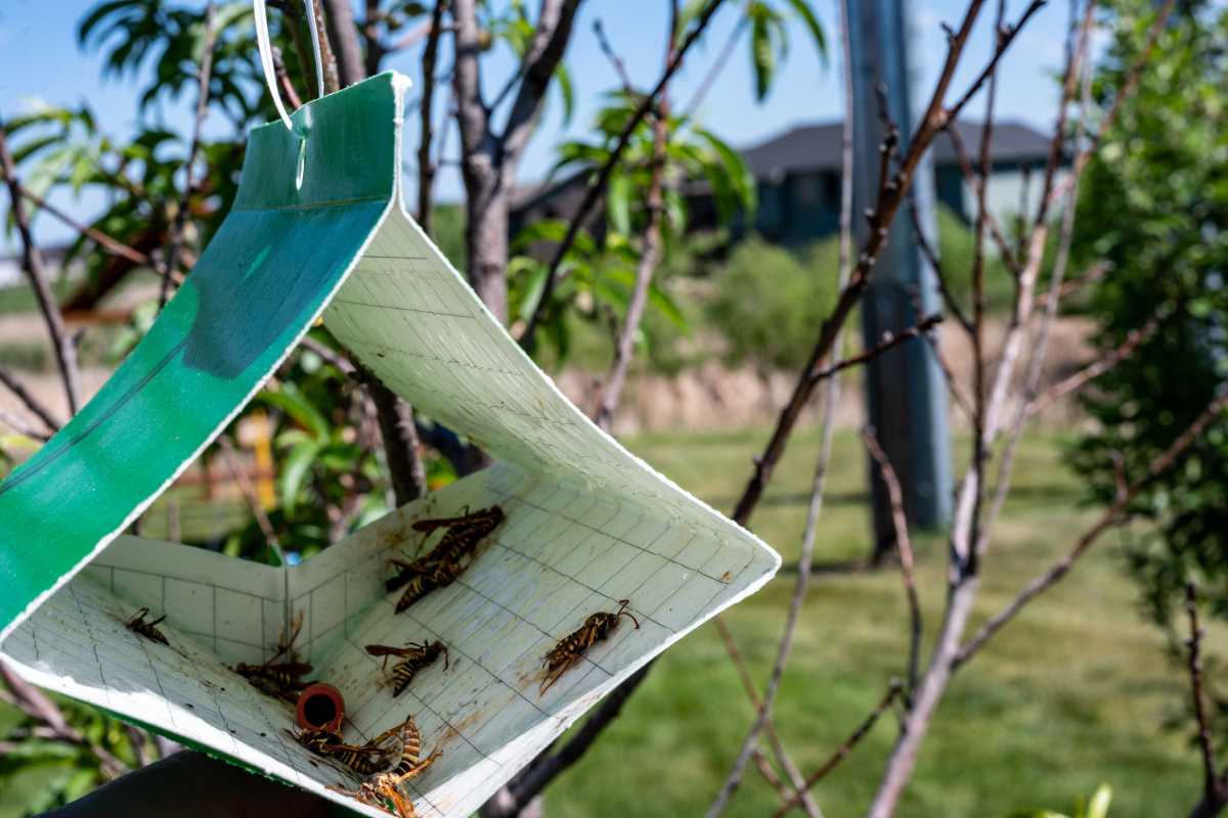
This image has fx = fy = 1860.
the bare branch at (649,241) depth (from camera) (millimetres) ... 1413
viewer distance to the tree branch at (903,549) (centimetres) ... 132
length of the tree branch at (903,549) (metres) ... 0.20
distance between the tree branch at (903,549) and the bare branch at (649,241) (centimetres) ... 30
